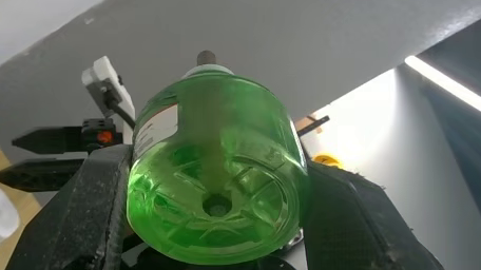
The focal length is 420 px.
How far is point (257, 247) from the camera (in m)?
0.105
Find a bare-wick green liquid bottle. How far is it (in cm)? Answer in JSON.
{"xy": [217, 194], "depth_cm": 9.7}
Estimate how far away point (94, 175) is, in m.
0.083
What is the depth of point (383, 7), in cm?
74.8
